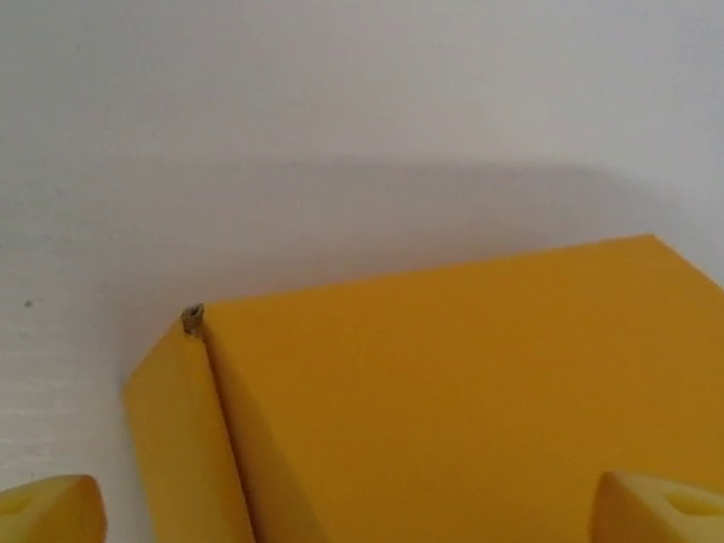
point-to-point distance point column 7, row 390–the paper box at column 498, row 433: 9.2 cm.
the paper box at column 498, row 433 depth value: 10.8 cm.
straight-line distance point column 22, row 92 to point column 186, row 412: 7.0 cm.
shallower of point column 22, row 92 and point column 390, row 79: Point column 22, row 92.
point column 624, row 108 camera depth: 24.5 cm.
